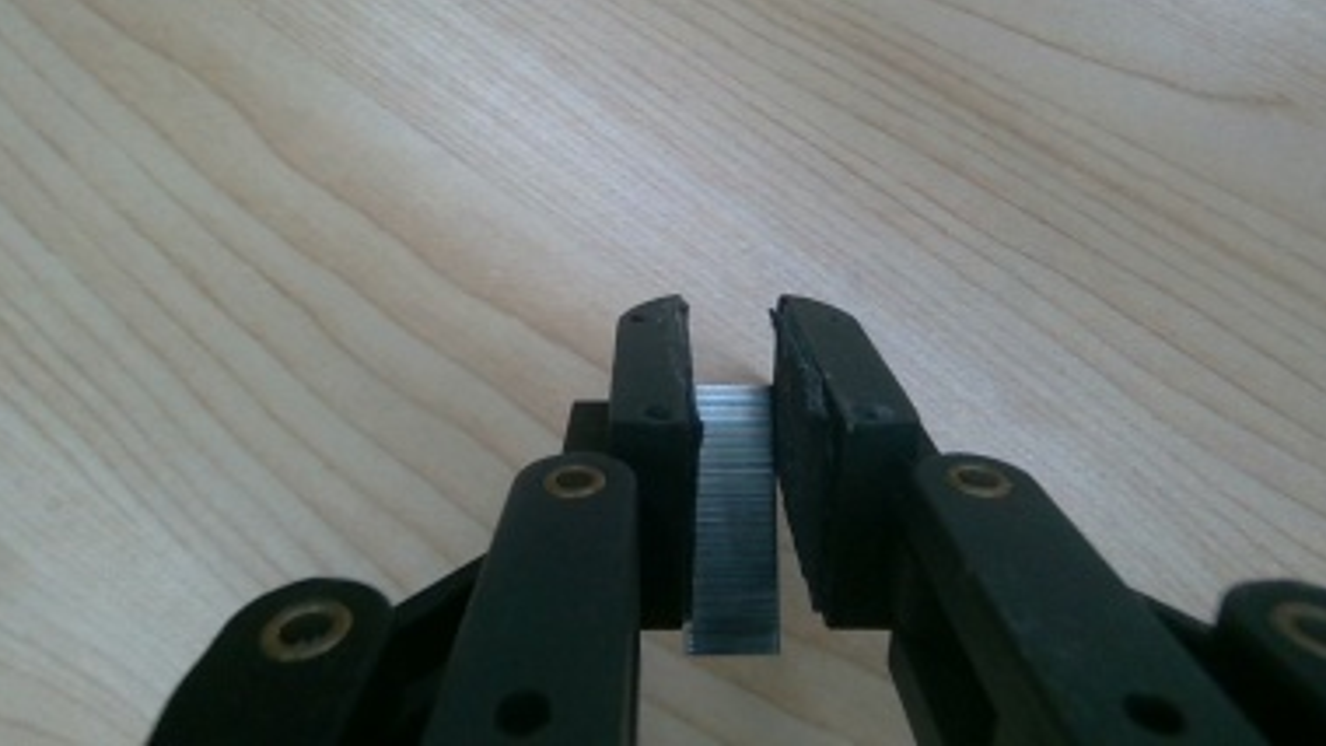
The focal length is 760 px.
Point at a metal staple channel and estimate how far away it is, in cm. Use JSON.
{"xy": [736, 583], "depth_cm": 8.2}
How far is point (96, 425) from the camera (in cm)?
13.8
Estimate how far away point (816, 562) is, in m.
0.079
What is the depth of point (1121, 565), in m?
0.124
